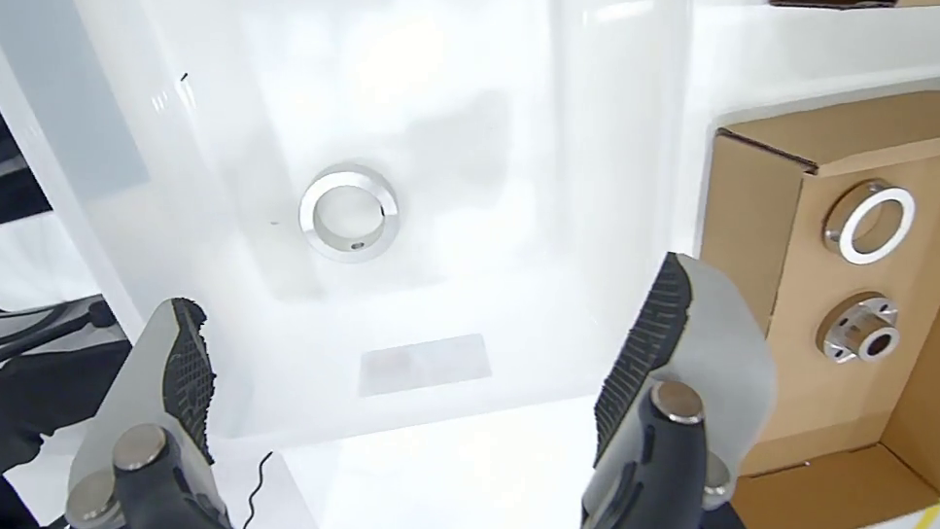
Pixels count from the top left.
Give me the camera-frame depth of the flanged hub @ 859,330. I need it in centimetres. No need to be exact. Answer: I'd say 30 centimetres.
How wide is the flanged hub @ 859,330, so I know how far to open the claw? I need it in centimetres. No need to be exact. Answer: 5 centimetres
